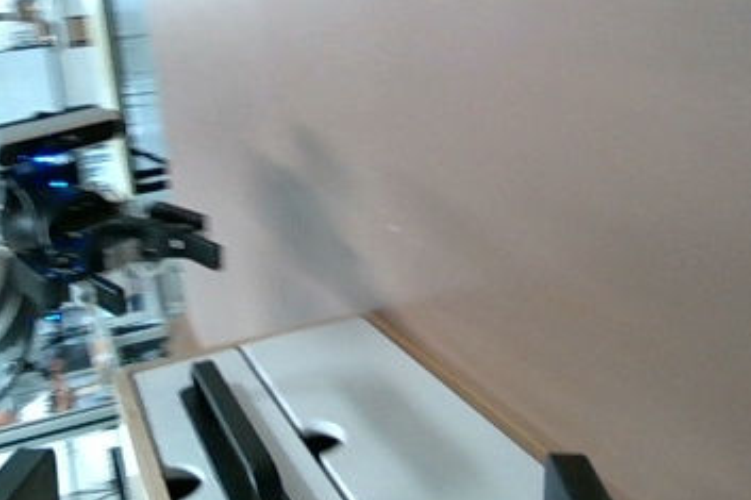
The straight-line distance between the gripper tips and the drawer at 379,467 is 0.306 m.
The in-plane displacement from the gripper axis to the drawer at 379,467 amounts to 0.023 m right and 0.136 m down.
